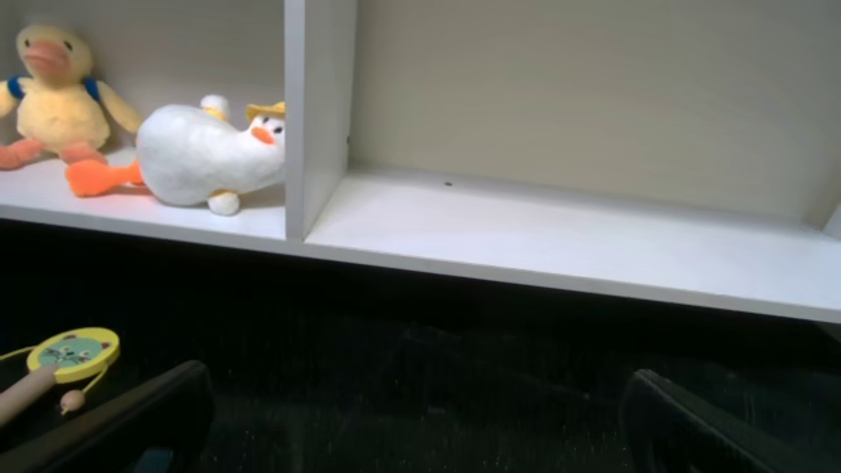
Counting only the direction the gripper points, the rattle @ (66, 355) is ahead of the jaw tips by 15cm.
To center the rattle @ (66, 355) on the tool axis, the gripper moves 26cm left and 14cm down.
